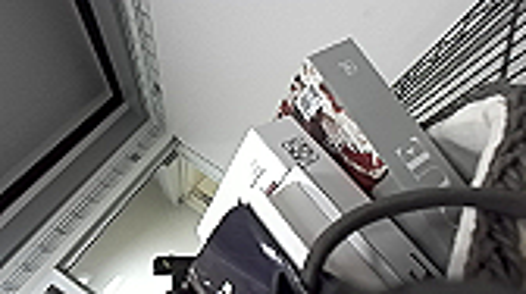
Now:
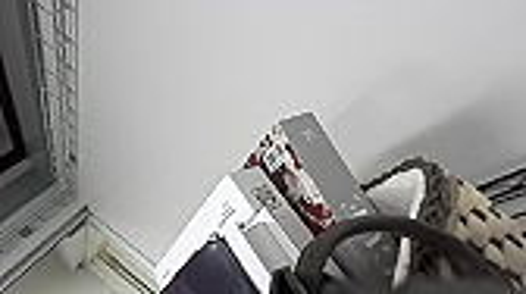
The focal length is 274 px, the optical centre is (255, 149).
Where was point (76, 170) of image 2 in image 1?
[161, 100]
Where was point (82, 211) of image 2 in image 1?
[173, 141]
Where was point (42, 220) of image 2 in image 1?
[143, 149]
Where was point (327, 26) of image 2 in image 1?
out of view
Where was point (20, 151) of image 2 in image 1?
[118, 97]
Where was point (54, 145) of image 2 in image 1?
[141, 77]
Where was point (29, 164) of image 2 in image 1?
[127, 105]
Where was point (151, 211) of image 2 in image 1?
[226, 120]
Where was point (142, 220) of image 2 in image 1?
[220, 134]
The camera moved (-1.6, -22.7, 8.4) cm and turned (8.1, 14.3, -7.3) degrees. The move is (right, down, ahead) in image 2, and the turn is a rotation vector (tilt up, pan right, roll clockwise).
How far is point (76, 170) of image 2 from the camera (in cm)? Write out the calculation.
Same point in image 1: (161, 100)
Lens distortion: small
With the camera's turn undone = (161, 100) rotated by (-8.1, -14.3, 7.3) degrees = (84, 118)
Parallax in y = 118 - 170 = -52 px
Pixels from centre = 118 - 149 = -31 px
Depth = (focal length * move down - pixels from centre * move ahead) / parallax = (274 * (-22.7) - (-31) * 8.4) / (-52) = (-6219.8 - (-260.4)) / (-52) = -5959.4 / (-52) = 114.6 cm
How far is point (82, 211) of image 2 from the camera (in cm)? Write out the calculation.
Same point in image 1: (173, 141)
Lens distortion: small
With the camera's turn undone = (173, 141) rotated by (-8.1, -14.3, 7.3) degrees = (90, 165)
Parallax in y = 165 - 211 = -46 px
Pixels from centre = 165 - 149 = 16 px
Depth = (focal length * move down - pixels from centre * move ahead) / parallax = (274 * (-22.7) - 16 * 8.4) / (-46) = (-6219.8 - 134.4) / (-46) = -6354.2 / (-46) = 138.1 cm
